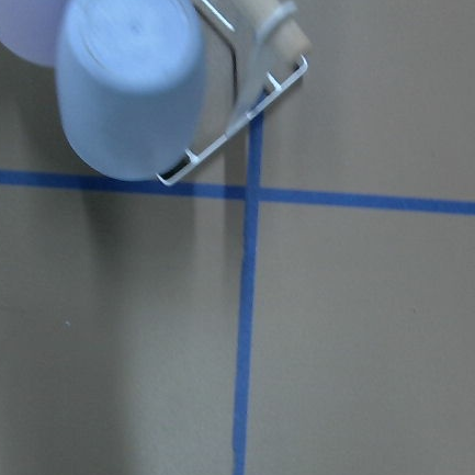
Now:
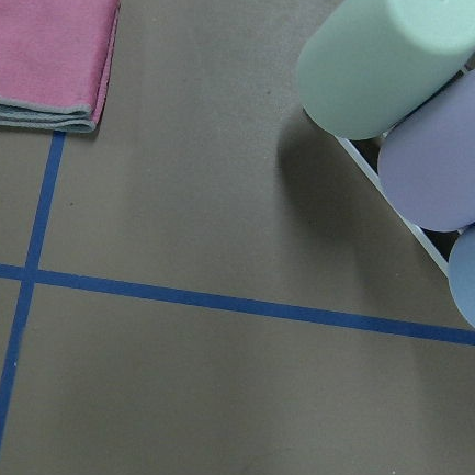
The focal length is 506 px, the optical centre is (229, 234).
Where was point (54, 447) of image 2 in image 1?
out of view
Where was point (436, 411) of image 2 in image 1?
[108, 261]
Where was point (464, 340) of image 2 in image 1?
[135, 189]
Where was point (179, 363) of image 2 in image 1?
out of view
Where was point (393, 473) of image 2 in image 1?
[67, 323]
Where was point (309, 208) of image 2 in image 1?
out of view
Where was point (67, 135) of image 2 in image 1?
out of view
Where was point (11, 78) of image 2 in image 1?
out of view
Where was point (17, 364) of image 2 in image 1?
out of view
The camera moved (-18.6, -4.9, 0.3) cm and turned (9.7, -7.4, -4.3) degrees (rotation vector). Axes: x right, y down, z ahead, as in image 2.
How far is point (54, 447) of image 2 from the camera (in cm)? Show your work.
Same point in image 1: out of view, so can't triangulate
Depth by eye ≈ 35.6 cm
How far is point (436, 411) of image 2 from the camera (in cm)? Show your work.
Same point in image 1: (108, 261)
Lens distortion: small
Corrected for the turn = (108, 261) rotated by (-9.7, 7.4, 4.3) degrees = (169, 340)
Parallax in x = 169 - 436 = -267 px
Pixels from centre = 169 - 229 = -60 px
Depth = (focal length × move right - pixels from centre × move ahead) / parallax = (506 × (-18.6) - (-60) × 0.3) / (-267) = (-9411.6 - (-18)) / (-267) = -9393.6 / (-267) = 35.2 cm
